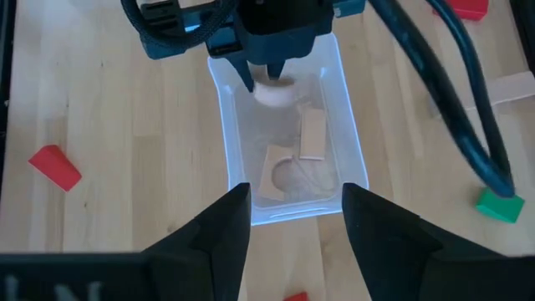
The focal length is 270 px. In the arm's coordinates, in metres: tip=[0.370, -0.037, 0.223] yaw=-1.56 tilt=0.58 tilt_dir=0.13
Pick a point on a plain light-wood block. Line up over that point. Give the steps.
Plain light-wood block: pixel (313, 116)
Going straight down, the gripper lands at: (290, 204)
Error right in the image: about 0.029 m
Error up in the image: about 0.108 m
Image right, in the arm's axes = (cos(yaw), sin(yaw)) = (cos(-1.56), sin(-1.56)) = (0.011, -1.000)
Image up, in the arm's axes = (-sin(yaw), cos(yaw)) = (1.000, 0.011)
Move = error right * image right + error up * image up = 0.029 * (0.011, -1.000) + 0.108 * (1.000, 0.011) = (0.108, -0.028) m
New position = tip + move = (0.370, -0.037) + (0.108, -0.028) = (0.478, -0.065) m
Length of the move = sqrt(0.108^2 + (-0.028)^2) = 0.112 m
Lined up already (within 0.02 m)? 0.112 >= 0.02, so no
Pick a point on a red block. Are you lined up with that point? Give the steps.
Red block: pixel (51, 162)
Going straight down, the gripper lands at: (290, 204)
Error right in the image: about -0.311 m
Error up in the image: about 0.051 m
Image right, in the arm's axes = (cos(yaw), sin(yaw)) = (cos(-1.56), sin(-1.56)) = (0.011, -1.000)
Image up, in the arm's axes = (-sin(yaw), cos(yaw)) = (1.000, 0.011)
Move = error right * image right + error up * image up = -0.311 * (0.011, -1.000) + 0.051 * (1.000, 0.011) = (0.048, 0.312) m
New position = tip + move = (0.370, -0.037) + (0.048, 0.312) = (0.418, 0.275) m
Length of the move = sqrt(0.048^2 + 0.312^2) = 0.316 m
Lined up (within 0.02 m)? 0.316 >= 0.02, so no
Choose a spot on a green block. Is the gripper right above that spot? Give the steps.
Green block: pixel (502, 208)
Going straight down, the gripper lands at: (290, 204)
Error right in the image: about 0.237 m
Error up in the image: about -0.004 m
Image right, in the arm's axes = (cos(yaw), sin(yaw)) = (cos(-1.56), sin(-1.56)) = (0.011, -1.000)
Image up, in the arm's axes = (-sin(yaw), cos(yaw)) = (1.000, 0.011)
Move = error right * image right + error up * image up = 0.237 * (0.011, -1.000) + (-0.004) * (1.000, 0.011) = (-0.001, -0.237) m
New position = tip + move = (0.370, -0.037) + (-0.001, -0.237) = (0.369, -0.274) m
Length of the move = sqrt((-0.001)^2 + (-0.237)^2) = 0.237 m
Lined up (within 0.02 m)? 0.237 >= 0.02, so no
